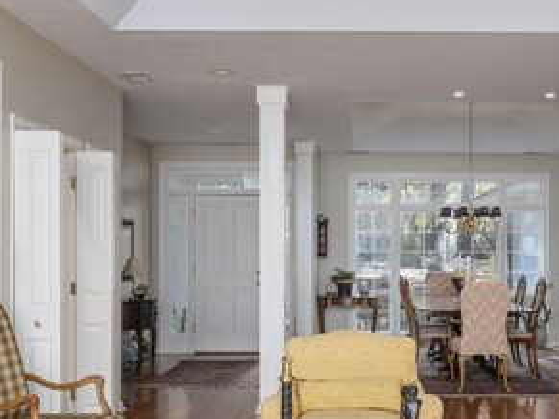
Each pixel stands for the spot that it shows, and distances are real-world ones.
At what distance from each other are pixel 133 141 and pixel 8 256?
4702mm

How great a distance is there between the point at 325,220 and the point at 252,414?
4.24m

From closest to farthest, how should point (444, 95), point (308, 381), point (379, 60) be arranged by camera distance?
point (308, 381)
point (379, 60)
point (444, 95)

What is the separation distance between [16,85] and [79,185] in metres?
0.82

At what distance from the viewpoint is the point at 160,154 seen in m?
9.32

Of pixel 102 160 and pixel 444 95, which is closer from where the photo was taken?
pixel 102 160

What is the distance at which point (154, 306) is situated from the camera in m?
8.06

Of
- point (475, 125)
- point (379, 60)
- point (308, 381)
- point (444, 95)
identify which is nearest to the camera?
point (308, 381)

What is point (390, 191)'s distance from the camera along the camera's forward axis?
9724 millimetres

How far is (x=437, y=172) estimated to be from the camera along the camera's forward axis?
9698 millimetres

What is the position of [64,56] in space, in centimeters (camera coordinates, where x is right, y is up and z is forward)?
(-139, 99, 502)

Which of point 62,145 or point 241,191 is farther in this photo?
point 241,191

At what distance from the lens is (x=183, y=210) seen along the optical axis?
9.32 metres

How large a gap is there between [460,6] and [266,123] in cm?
202

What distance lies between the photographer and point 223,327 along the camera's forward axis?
916 centimetres

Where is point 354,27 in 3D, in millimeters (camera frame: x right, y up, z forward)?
(441, 1046, 4263)

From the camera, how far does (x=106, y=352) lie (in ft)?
16.5

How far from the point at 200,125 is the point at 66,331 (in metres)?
3.83

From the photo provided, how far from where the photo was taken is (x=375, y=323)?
9174 millimetres

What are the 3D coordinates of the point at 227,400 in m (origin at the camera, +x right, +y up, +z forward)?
(-0.44, -1.64, 6.24)

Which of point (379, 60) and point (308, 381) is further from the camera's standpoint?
point (379, 60)

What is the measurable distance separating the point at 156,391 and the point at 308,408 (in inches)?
121

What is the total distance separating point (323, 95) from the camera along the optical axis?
20.1ft
